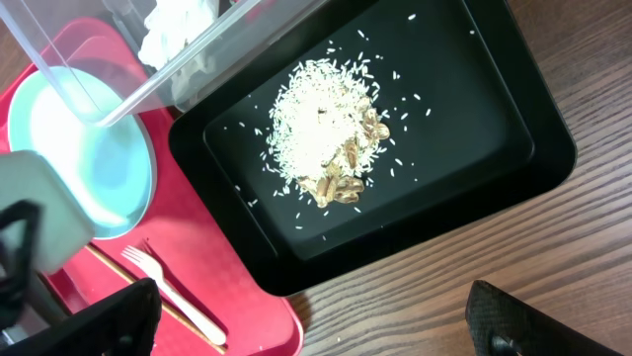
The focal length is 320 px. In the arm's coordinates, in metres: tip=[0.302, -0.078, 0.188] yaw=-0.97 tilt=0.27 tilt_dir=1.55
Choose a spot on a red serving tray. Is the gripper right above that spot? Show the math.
Red serving tray: at (209, 277)
Where the gripper would land: (364, 159)
Error right in the image ~ -0.166 m
Error up in the image ~ -0.147 m
Image right, in the arm's axes = (cos(yaw), sin(yaw)) = (cos(-0.97), sin(-0.97)) = (0.565, -0.825)
Image up, in the arm's axes = (-sin(yaw), cos(yaw)) = (0.825, 0.565)
Move = error right * image right + error up * image up = -0.166 * (0.565, -0.825) + (-0.147) * (0.825, 0.565) = (-0.215, 0.054) m
New position = tip + move = (0.302, -0.078) + (-0.215, 0.054) = (0.087, -0.024) m
Length of the move = sqrt((-0.215)**2 + 0.054**2) = 0.222 m
Lined up (within 0.02 m)? 0.222 >= 0.02, so no
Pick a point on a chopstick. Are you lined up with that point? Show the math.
Chopstick: at (104, 258)
Where the gripper would land: (364, 159)
Error right in the image ~ -0.308 m
Error up in the image ~ -0.142 m
Image right, in the arm's axes = (cos(yaw), sin(yaw)) = (cos(-0.97), sin(-0.97)) = (0.565, -0.825)
Image up, in the arm's axes = (-sin(yaw), cos(yaw)) = (0.825, 0.565)
Move = error right * image right + error up * image up = -0.308 * (0.565, -0.825) + (-0.142) * (0.825, 0.565) = (-0.291, 0.174) m
New position = tip + move = (0.302, -0.078) + (-0.291, 0.174) = (0.011, 0.096) m
Length of the move = sqrt((-0.291)**2 + 0.174**2) = 0.339 m
Lined up (within 0.02 m)? 0.339 >= 0.02, so no
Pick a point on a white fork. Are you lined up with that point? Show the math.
White fork: at (132, 253)
Where the gripper would land: (364, 159)
Error right in the image ~ -0.260 m
Error up in the image ~ -0.127 m
Image right, in the arm's axes = (cos(yaw), sin(yaw)) = (cos(-0.97), sin(-0.97)) = (0.565, -0.825)
Image up, in the arm's axes = (-sin(yaw), cos(yaw)) = (0.825, 0.565)
Move = error right * image right + error up * image up = -0.260 * (0.565, -0.825) + (-0.127) * (0.825, 0.565) = (-0.252, 0.143) m
New position = tip + move = (0.302, -0.078) + (-0.252, 0.143) = (0.050, 0.065) m
Length of the move = sqrt((-0.252)**2 + 0.143**2) = 0.290 m
Lined up (within 0.02 m)? 0.290 >= 0.02, so no
